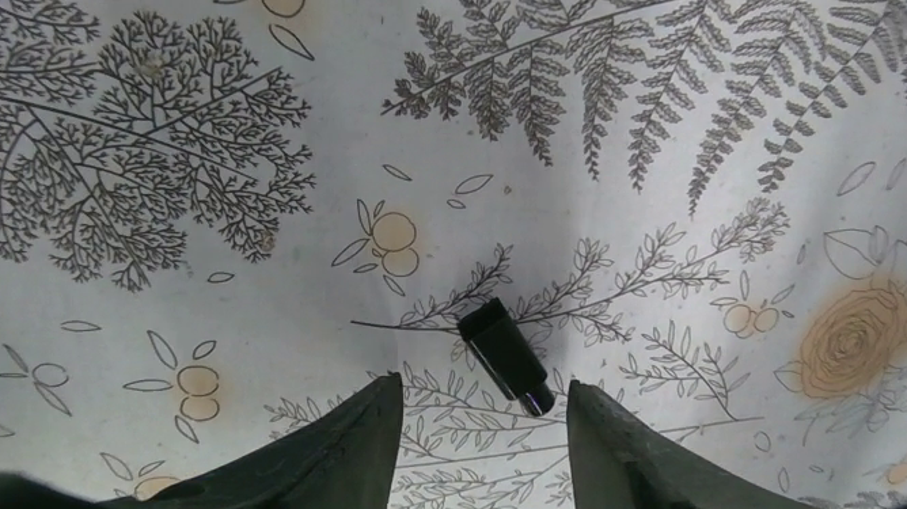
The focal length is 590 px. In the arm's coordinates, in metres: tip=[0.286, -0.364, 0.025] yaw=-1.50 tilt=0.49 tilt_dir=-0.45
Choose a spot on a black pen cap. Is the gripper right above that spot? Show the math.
Black pen cap: at (490, 334)
Where the gripper would land: (467, 372)
Gap right in the image ≈ 0.004 m
Gap up in the image ≈ 0.017 m
Image right, in the arm's axes = (cos(yaw), sin(yaw)) = (cos(-1.50), sin(-1.50)) = (0.071, -0.997)
Image up, in the arm's axes = (-sin(yaw), cos(yaw)) = (0.997, 0.071)
Move = gap right × image right + gap up × image up = 0.004 × (0.071, -0.997) + 0.017 × (0.997, 0.071) = (0.017, -0.003) m
New position = tip + move = (0.286, -0.364) + (0.017, -0.003) = (0.303, -0.367) m
Length of the move = √(0.017² + (-0.003)²) = 0.017 m
Lined up (within 0.02 m)? 0.017 < 0.02, so yes
